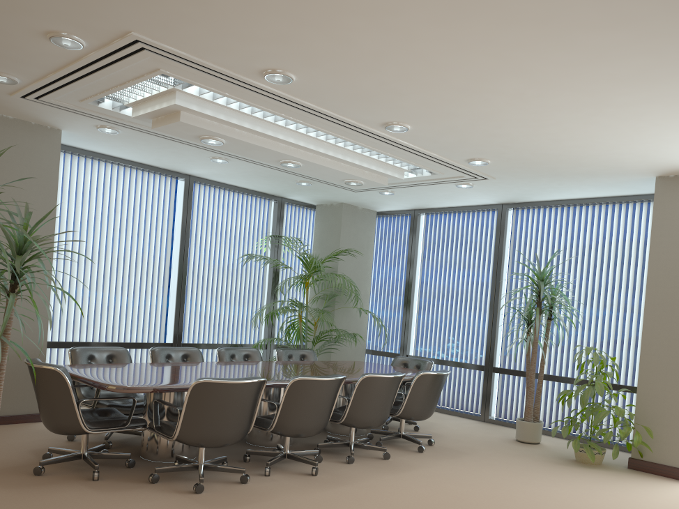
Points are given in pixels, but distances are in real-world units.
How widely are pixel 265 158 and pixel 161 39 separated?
2.27 metres

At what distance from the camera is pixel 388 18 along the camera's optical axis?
352 cm

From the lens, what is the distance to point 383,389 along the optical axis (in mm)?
5614

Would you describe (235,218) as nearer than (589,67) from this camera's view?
No

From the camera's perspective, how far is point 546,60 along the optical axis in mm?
3880

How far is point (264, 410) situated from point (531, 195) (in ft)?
14.3

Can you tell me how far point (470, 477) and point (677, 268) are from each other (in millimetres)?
3000

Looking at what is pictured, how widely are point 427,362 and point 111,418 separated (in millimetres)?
4024

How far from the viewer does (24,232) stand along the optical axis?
8.29 ft

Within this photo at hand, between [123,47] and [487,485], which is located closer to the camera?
[123,47]

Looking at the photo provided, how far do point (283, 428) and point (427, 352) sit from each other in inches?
184

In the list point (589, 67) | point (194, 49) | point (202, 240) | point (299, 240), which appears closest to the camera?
point (589, 67)

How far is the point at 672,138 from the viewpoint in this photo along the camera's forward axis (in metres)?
5.16

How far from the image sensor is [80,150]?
24.2 feet

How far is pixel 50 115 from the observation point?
605 cm

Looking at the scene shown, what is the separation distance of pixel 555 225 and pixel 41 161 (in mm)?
6165

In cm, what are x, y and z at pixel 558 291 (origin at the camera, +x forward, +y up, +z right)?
(725, -44, 259)

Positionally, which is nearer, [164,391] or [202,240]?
[164,391]

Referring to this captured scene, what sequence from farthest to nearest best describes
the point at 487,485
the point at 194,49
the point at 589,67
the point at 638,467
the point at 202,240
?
1. the point at 202,240
2. the point at 638,467
3. the point at 487,485
4. the point at 194,49
5. the point at 589,67

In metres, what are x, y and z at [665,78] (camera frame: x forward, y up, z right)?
(3.99, 1.10, 2.06)

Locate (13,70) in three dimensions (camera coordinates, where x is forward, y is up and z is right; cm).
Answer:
(487, 139, -248)

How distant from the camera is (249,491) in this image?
14.7 feet

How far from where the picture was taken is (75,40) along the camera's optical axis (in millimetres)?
4148
